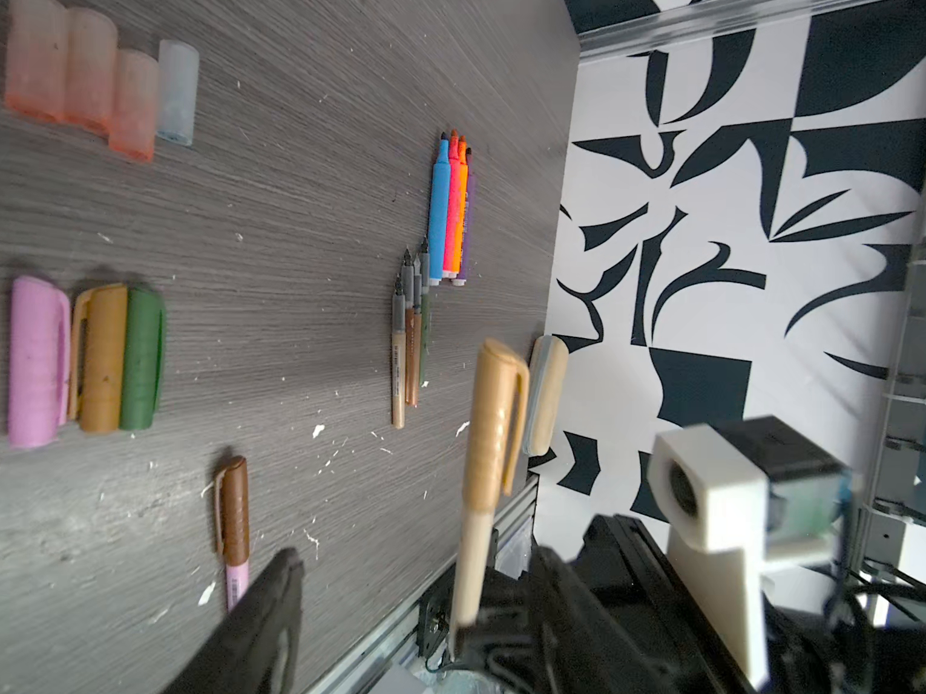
Measure the sideways offset of the brown cap at pixel (229, 489) from the jaws. -> Left 0.097 meters.
In the gripper's frame, what's the up/down move from the current aim to the pale pink cap at pixel (36, 43)? -> Up 0.110 meters.
What side-to-side motion aligns the claw with the pale pink cap at pixel (36, 43)? -> Left 0.125 meters.
What forward distance along the tool axis separates the fingertips from the pale pink cap at pixel (36, 43)? -> Approximately 0.104 meters.
What distance along the pointing axis separates the jaws from the brown cap at pixel (229, 489)? -> Approximately 0.104 meters.
